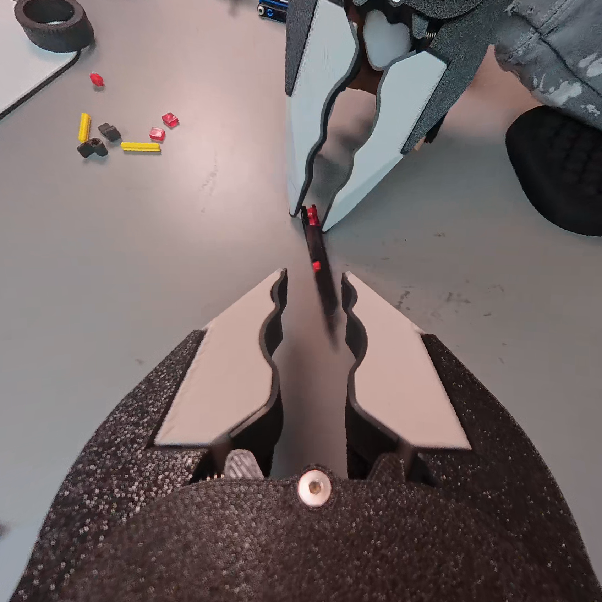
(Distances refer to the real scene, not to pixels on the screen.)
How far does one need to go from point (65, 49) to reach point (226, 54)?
0.376 ft

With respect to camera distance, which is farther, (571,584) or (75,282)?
(75,282)

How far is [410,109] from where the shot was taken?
0.144m

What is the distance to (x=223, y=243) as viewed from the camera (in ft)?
0.612

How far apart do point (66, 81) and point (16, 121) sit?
47 mm

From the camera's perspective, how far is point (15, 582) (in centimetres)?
12.3

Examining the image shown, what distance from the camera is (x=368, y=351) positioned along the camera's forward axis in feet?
0.283

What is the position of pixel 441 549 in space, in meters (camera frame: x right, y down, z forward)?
(0.022, 0.039, 0.043)

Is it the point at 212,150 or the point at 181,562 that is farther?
the point at 212,150

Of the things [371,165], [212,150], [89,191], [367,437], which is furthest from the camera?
[212,150]

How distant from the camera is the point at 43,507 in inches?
5.23

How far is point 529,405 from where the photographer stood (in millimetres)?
167

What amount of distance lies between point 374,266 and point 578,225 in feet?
0.559

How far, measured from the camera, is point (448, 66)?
0.435ft

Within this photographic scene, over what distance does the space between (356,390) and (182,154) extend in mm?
207

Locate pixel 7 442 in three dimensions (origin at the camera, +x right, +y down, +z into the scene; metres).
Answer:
(-0.135, 0.066, 0.140)

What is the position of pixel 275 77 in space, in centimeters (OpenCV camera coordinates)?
(-2.0, -18.6, 24.3)

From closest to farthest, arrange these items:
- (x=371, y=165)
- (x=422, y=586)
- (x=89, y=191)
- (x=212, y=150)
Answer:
(x=422, y=586), (x=371, y=165), (x=89, y=191), (x=212, y=150)

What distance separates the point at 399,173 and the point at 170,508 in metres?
0.240

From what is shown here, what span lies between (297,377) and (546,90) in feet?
0.933

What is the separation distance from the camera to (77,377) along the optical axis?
0.152 m

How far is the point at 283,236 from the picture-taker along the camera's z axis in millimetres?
192
